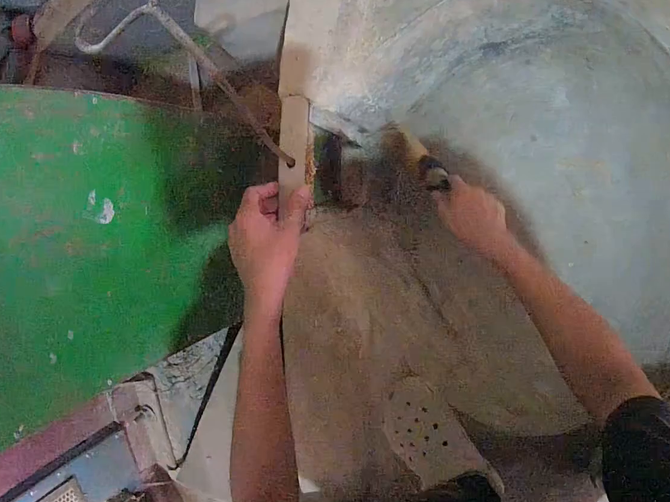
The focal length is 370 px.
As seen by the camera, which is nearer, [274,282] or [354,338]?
[274,282]

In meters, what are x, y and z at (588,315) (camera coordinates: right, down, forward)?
(0.283, 0.067, 0.339)

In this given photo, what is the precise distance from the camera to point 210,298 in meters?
0.651

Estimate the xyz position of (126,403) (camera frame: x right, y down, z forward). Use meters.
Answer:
(-0.563, 0.364, 0.792)

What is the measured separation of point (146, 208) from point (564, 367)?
60.5 cm

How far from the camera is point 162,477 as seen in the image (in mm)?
853

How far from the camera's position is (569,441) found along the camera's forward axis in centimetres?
45.4

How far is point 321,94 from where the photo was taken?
0.509 meters

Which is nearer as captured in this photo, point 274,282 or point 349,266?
point 274,282

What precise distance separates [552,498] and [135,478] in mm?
1023

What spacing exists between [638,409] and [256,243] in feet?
1.462

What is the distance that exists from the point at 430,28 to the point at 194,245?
0.521m

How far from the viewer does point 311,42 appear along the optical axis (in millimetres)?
486

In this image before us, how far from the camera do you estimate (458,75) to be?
0.621 metres

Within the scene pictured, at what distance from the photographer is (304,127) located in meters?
0.452

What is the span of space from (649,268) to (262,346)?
0.569 metres

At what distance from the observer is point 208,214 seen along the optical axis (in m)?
0.617

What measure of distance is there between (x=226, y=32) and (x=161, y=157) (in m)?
0.313

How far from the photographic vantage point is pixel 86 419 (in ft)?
2.392

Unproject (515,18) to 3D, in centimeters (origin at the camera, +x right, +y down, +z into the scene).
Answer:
(26.8, -39.9, 46.6)
